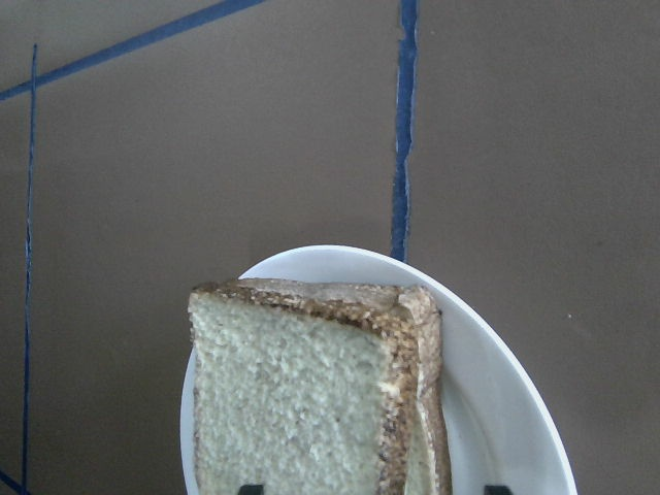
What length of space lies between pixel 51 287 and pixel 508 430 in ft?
1.35

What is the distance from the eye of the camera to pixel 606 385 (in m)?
0.18

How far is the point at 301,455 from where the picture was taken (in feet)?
0.58

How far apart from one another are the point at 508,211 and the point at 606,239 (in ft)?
0.12

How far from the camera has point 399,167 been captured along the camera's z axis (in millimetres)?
227

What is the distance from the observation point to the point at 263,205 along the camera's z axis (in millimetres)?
279

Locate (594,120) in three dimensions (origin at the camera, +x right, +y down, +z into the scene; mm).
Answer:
(100, -48, 180)

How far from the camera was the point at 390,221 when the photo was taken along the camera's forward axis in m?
0.23

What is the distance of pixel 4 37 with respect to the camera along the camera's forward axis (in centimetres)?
51.0

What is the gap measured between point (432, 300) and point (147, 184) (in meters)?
0.25

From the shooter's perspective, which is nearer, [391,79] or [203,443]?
[203,443]

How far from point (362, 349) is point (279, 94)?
0.561 feet

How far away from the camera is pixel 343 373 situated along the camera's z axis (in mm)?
164

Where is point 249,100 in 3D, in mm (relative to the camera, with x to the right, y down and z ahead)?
(-50, -88, 288)

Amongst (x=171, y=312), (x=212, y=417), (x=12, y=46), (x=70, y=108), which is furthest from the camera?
(x=12, y=46)

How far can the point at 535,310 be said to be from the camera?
0.19 meters

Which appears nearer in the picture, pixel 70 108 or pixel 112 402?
pixel 112 402

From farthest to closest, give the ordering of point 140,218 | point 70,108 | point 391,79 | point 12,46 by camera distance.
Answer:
1. point 12,46
2. point 70,108
3. point 140,218
4. point 391,79

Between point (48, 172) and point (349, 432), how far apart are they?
405 millimetres

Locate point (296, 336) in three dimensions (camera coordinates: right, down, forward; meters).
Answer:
(-0.013, 0.033, 0.175)

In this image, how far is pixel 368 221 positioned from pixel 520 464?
12.3cm

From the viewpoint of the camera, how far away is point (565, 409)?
0.605 ft

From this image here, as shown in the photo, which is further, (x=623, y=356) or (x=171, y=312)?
(x=171, y=312)
